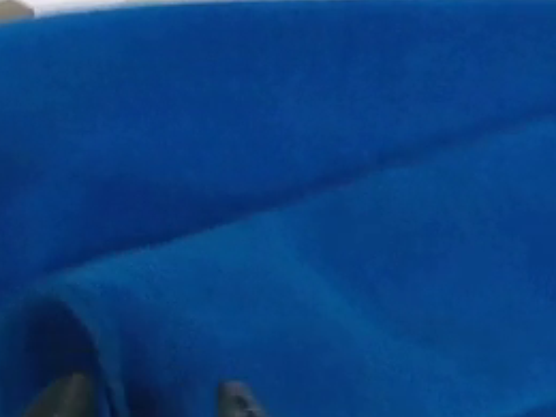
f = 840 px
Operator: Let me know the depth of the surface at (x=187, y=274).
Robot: 238 millimeters
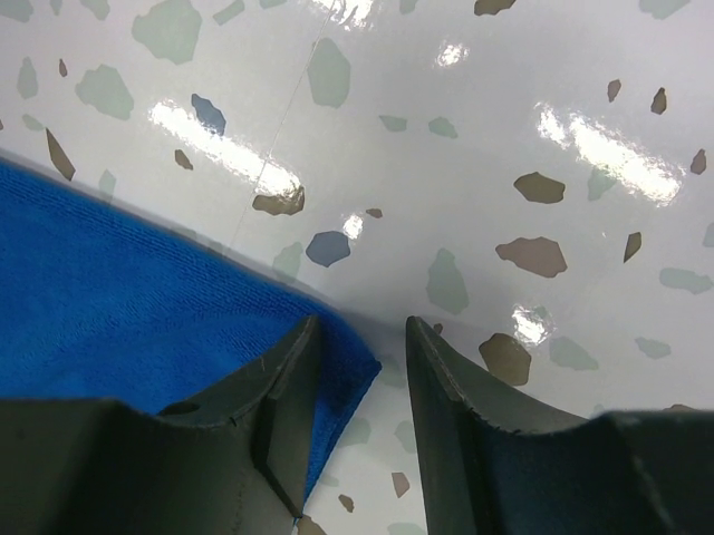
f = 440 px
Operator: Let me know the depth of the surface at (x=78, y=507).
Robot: 32 millimeters
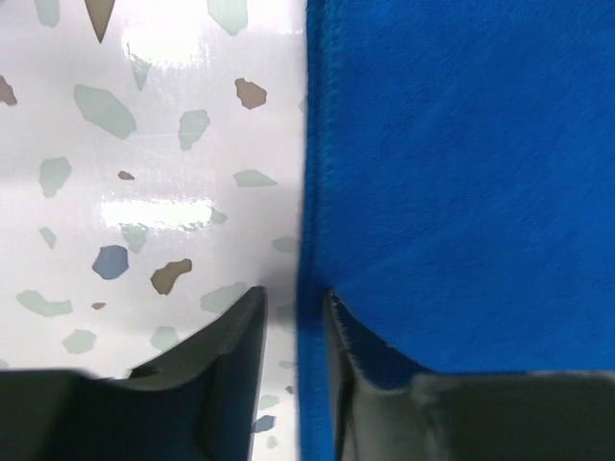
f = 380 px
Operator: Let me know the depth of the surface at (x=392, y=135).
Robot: 132 millimeters
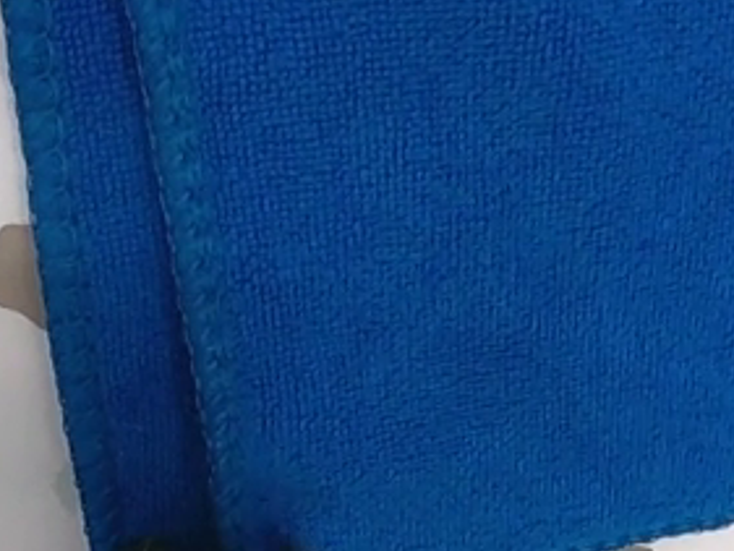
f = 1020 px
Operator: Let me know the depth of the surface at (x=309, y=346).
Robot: 140 millimeters
